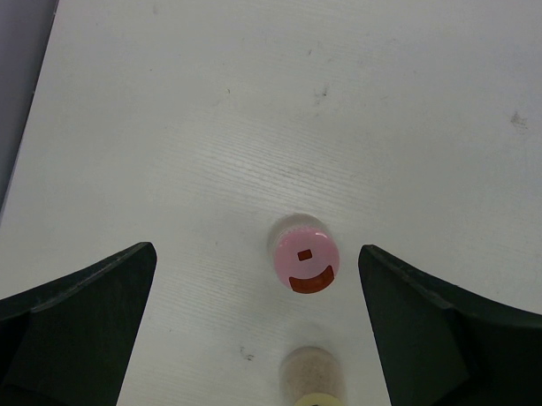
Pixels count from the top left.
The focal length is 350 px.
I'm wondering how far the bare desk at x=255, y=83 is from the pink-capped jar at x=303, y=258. Approximately 19.5 cm.
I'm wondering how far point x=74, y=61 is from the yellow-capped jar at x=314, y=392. Approximately 38.6 cm.
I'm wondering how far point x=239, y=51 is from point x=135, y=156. Approximately 14.8 cm.
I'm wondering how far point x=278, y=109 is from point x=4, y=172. Approximately 31.3 cm.
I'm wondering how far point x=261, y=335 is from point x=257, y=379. Approximately 4.4 cm.
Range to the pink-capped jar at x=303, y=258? Approximately 23.7 cm.
